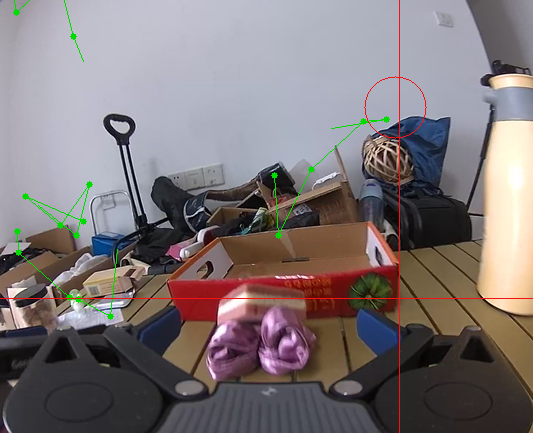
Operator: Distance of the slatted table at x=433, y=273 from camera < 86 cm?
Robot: Yes
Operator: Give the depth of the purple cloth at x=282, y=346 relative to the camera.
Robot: 24.2 cm
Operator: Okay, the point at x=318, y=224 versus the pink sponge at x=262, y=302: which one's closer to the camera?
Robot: The pink sponge at x=262, y=302
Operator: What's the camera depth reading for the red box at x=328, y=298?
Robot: 33.8 cm
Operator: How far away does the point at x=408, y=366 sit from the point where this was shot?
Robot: 6.3 cm
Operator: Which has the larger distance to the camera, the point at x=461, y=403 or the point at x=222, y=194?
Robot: The point at x=222, y=194
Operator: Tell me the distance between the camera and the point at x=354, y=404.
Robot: 4.6 cm
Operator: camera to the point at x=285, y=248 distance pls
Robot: 58.1 cm
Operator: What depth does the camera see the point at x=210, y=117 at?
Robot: 111.4 cm
